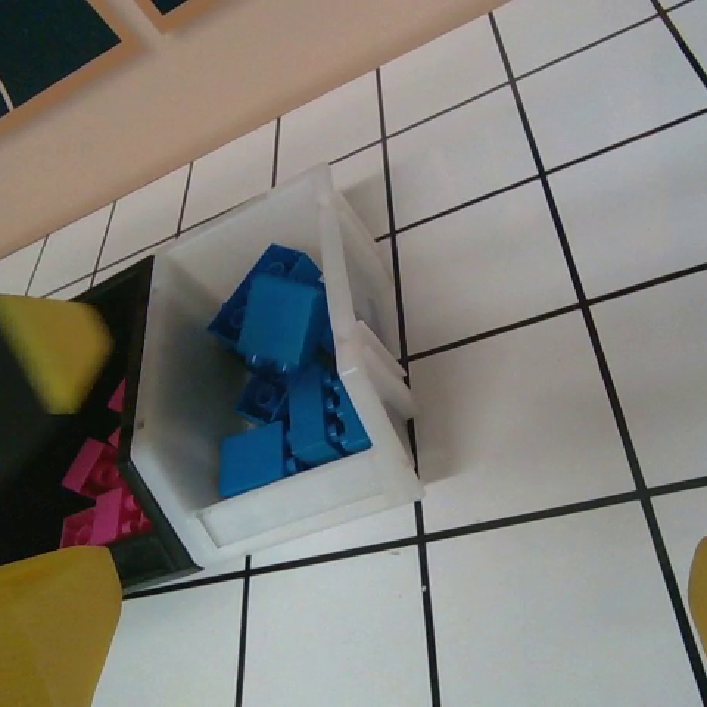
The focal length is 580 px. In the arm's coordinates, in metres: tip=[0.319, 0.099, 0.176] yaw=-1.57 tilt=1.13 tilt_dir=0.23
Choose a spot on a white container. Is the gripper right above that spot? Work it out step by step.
White container: at (192, 382)
Spot straight below the gripper: (592, 681)
Offset right in the picture ≈ -0.170 m
Offset up in the picture ≈ 0.146 m
Picture right, in the arm's axes = (cos(yaw), sin(yaw)) = (cos(-1.57), sin(-1.57)) = (0.001, -1.000)
Picture up, in the arm's axes = (-sin(yaw), cos(yaw)) = (1.000, 0.001)
Move = offset right · picture right + offset up · picture up = -0.170 · (0.001, -1.000) + 0.146 · (1.000, 0.001) = (0.146, 0.170) m
Goal = tip + move = (0.319, 0.099) + (0.146, 0.170) = (0.465, 0.269) m
Distance to move = √(0.146² + 0.170²) = 0.224 m
Lined up (within 0.02 m)? 0.224 ≥ 0.02, so no
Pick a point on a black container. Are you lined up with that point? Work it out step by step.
Black container: at (19, 526)
Spot straight below the gripper: (592, 681)
Offset right in the picture ≈ -0.288 m
Offset up in the picture ≈ 0.086 m
Picture right, in the arm's axes = (cos(yaw), sin(yaw)) = (cos(-1.57), sin(-1.57)) = (0.001, -1.000)
Picture up, in the arm's axes = (-sin(yaw), cos(yaw)) = (1.000, 0.001)
Move = offset right · picture right + offset up · picture up = -0.288 · (0.001, -1.000) + 0.086 · (1.000, 0.001) = (0.086, 0.288) m
Goal = tip + move = (0.319, 0.099) + (0.086, 0.288) = (0.405, 0.387) m
Distance to move = √(0.086² + 0.288²) = 0.301 m
Lined up (within 0.02 m)? 0.301 ≥ 0.02, so no
